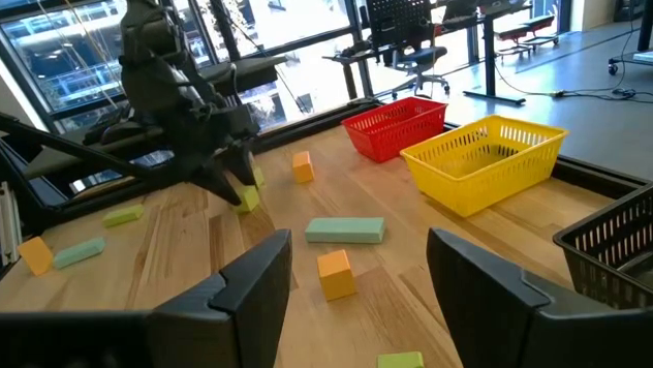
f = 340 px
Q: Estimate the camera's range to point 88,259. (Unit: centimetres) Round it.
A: 49 centimetres
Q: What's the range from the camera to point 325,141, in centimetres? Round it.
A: 70 centimetres
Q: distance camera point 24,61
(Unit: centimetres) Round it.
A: 298 centimetres
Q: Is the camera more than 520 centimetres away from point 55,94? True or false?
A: false
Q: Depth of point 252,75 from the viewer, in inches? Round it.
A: 42 inches
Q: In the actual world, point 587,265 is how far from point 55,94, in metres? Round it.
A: 4.06 metres
